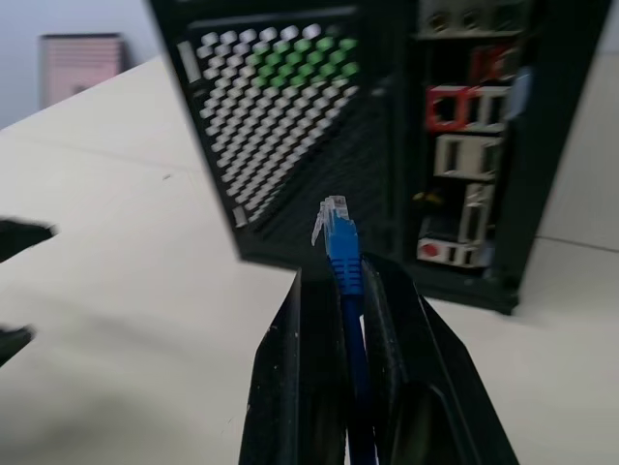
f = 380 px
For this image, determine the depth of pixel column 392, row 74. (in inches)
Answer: 6.3 inches.
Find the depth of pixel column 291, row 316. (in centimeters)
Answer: 6.9 centimeters.
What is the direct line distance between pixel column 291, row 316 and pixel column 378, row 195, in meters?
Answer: 0.145 meters.
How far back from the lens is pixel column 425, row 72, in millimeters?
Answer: 155 millimeters.
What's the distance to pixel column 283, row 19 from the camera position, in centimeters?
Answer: 16.1 centimeters.
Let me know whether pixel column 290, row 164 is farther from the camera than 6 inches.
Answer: Yes.
